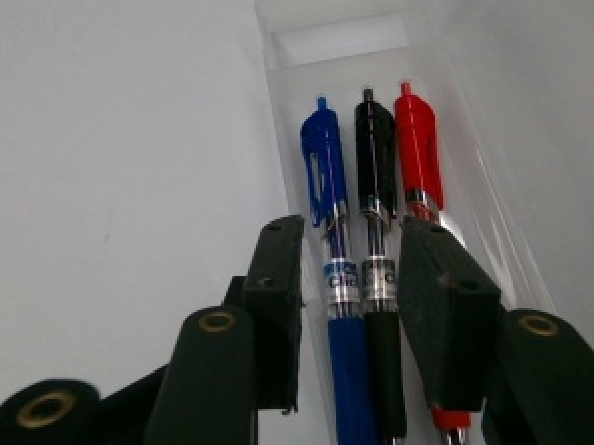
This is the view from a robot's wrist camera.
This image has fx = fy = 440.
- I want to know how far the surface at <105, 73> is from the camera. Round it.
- Its depth is about 21 cm.
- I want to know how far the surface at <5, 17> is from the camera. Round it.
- Its depth is about 23 cm.
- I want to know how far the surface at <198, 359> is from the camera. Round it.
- Its depth is about 6 cm.
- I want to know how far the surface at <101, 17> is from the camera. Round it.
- Its depth is about 23 cm.
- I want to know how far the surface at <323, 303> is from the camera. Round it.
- Its depth is about 16 cm.
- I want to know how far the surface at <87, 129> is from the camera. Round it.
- Its depth is about 20 cm.
